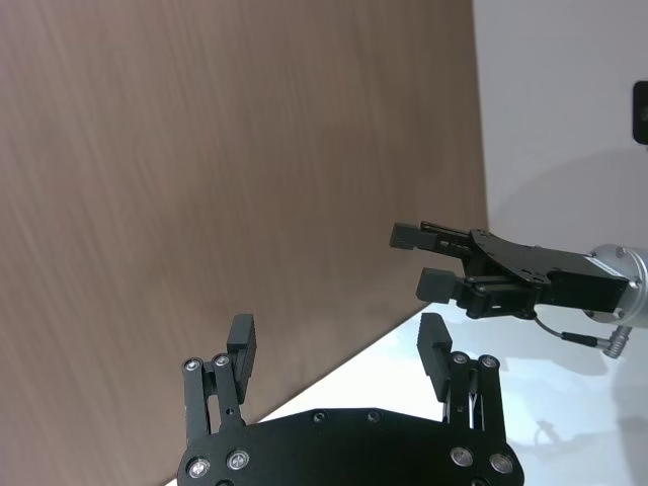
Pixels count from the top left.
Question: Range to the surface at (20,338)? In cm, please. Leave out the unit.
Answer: 35.7

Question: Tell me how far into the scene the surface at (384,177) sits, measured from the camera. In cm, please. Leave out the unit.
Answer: 63.8

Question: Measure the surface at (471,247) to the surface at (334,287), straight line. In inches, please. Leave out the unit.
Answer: 12.8

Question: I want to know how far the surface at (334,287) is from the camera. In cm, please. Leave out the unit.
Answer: 59.9

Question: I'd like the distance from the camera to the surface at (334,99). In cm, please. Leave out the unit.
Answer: 55.3

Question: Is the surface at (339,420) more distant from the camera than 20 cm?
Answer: No

